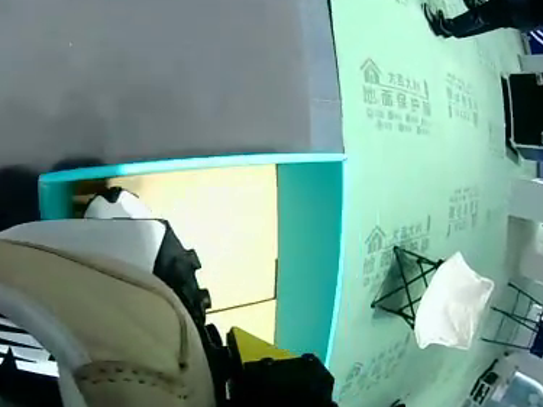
- Depth-wise, which is further back, pixel column 184, row 126 or pixel column 356, row 52?
A) pixel column 356, row 52 B) pixel column 184, row 126
- A)
- Is the separation between pixel column 409, row 63 and the camera under 4.2m?
A) No B) Yes
- B)
- Given pixel column 314, row 18 and pixel column 100, row 77, return the one farther from the camera.
A) pixel column 314, row 18 B) pixel column 100, row 77
- A)
- Estimate the camera's range to pixel column 456, row 110.
A) 4.05m B) 12.79m C) 2.28m D) 7.20m
- C)
